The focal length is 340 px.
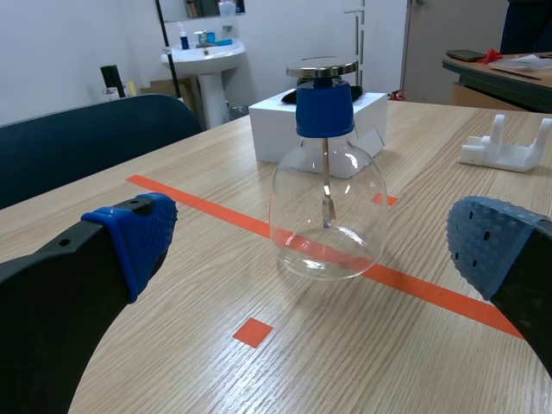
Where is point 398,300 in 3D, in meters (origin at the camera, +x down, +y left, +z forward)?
(0.063, -0.087, 0.245)

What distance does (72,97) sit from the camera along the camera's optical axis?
1.698 meters

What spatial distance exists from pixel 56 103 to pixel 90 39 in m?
0.533

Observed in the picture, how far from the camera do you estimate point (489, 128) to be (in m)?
0.540

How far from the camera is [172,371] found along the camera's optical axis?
0.692 feet

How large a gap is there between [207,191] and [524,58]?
982 millimetres

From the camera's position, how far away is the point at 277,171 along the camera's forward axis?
9.84 inches

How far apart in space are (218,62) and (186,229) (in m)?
2.159

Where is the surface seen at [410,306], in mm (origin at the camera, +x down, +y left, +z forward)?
(66, -94, 239)

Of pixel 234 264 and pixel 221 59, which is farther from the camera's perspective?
pixel 221 59

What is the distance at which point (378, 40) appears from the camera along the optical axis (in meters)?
2.696

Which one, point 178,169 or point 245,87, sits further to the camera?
point 245,87

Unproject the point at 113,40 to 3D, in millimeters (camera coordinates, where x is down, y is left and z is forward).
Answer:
(-1097, 1048, 2126)

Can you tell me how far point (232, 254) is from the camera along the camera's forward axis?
0.309 meters

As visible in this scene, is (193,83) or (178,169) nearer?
(178,169)

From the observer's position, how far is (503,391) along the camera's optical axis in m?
0.183

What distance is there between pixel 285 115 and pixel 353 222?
24.9cm

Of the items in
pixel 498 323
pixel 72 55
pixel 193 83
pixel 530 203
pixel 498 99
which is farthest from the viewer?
pixel 193 83

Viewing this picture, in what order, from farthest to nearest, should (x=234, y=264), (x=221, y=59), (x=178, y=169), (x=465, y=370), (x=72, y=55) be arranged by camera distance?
(x=221, y=59) → (x=72, y=55) → (x=178, y=169) → (x=234, y=264) → (x=465, y=370)

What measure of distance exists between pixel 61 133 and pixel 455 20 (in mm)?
2792

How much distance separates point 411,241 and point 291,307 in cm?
13.1

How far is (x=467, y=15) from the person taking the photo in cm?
236.1

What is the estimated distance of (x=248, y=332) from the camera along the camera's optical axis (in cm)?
23.3
